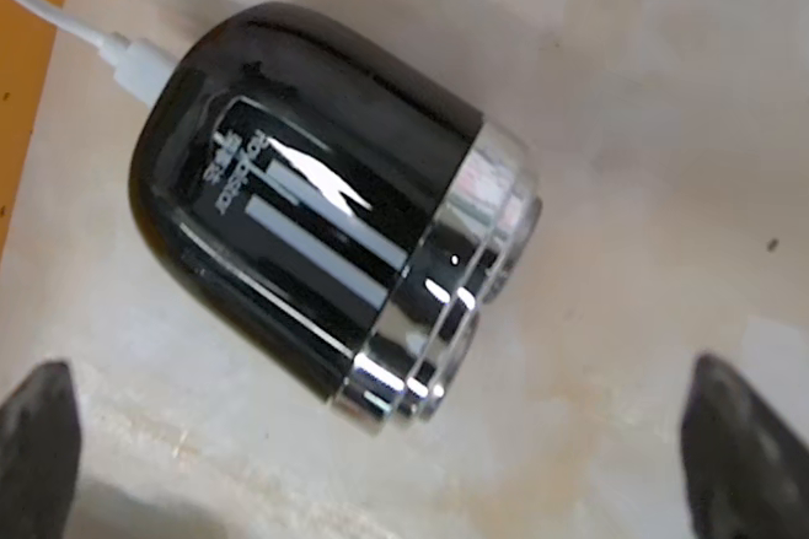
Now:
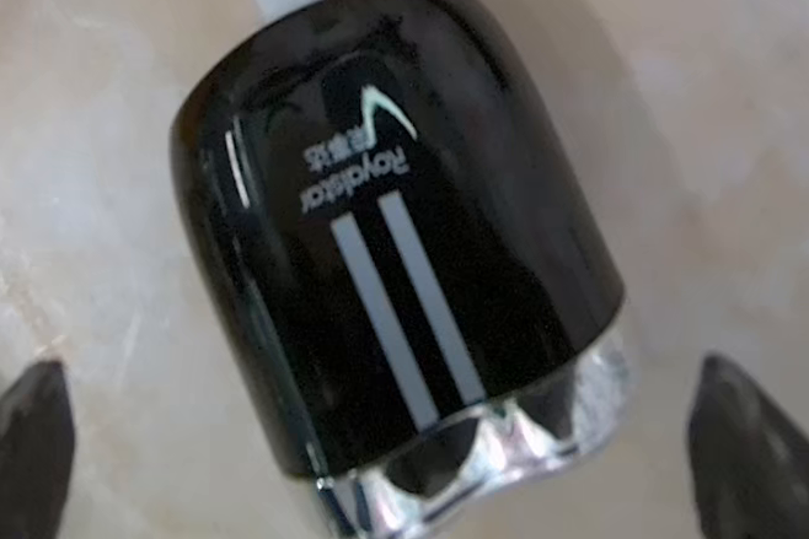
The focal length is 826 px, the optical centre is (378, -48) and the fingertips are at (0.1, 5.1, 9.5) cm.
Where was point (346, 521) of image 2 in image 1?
[382, 411]
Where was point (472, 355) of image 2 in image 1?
[383, 234]
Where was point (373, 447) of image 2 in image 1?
[355, 341]
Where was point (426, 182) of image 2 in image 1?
[282, 139]
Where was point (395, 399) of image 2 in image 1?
[352, 298]
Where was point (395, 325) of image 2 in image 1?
[324, 249]
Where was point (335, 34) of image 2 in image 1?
[210, 91]
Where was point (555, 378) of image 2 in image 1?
[442, 209]
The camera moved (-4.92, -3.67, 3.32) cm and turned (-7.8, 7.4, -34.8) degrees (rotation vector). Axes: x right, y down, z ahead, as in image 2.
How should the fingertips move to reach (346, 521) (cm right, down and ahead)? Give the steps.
Match in image 1: (382, 411)
Lens distortion: small
Corrected for the turn = (382, 411) rotated by (7.8, -7.4, 34.8) degrees = (61, 183)
Shift in y = 183 - 521 = -338 px
Pixels from centre = 183 - (-48) = 231 px
Depth = (focal length × move down - pixels from centre × move ahead) / shift = (826 × (-3.67) - 231 × 3.32) / (-338) = (-3031.42 - 766.92) / (-338) = -3798.34 / (-338) = 11.2 cm
Right of the camera ≈ -0.4 cm
Down from the camera ≈ 7.2 cm
From the fingertips = (right, down, depth) - fingertips = (-0.4, 7.2, 11.2) - (0.1, 5.1, 9.5) = (-0.5, 2.1, 1.7) cm
Between the fingers? no
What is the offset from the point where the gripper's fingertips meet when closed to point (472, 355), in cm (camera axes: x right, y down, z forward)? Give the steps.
Match in image 1: (383, 234)
Lens distortion: small
Corrected for the turn = (383, 234) rotated by (7.8, -7.4, 34.8) degrees = (156, 46)
Shift in x = 156 - 472 = -316 px
Pixels from centre = 156 - 378 = -222 px
Depth = (focal length × move right - pixels from centre × move ahead) / shift = (826 × (-4.92) - (-222) × 3.32) / (-316) = (-4063.92 - (-737.04)) / (-316) = -3326.88 / (-316) = 10.5 cm
Right of the camera ≈ 1.2 cm
Down from the camera ≈ 4.8 cm
From the fingertips = (right, down, depth) - fingertips = (1.2, 4.8, 10.5) - (0.1, 5.1, 9.5) = (1.1, -0.3, 1.0) cm
Between the fingers? maybe
